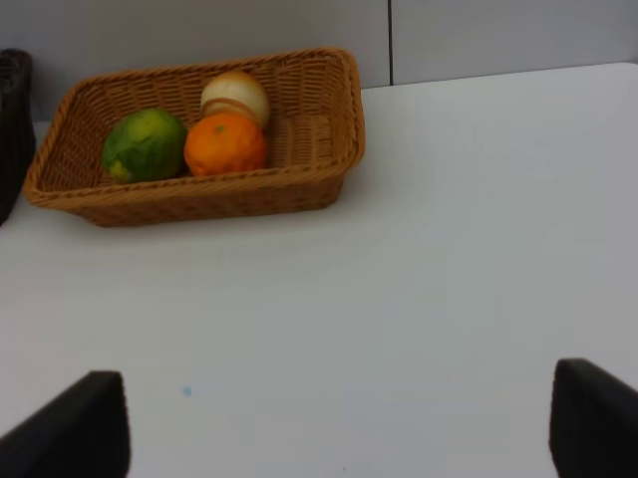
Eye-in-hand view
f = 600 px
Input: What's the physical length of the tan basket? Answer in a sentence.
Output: It comes to about 11.6 inches.
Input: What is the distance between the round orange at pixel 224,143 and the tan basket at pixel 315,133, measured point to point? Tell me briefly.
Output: Approximately 4.9 inches.
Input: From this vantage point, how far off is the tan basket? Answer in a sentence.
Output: It's 24.5 inches away.
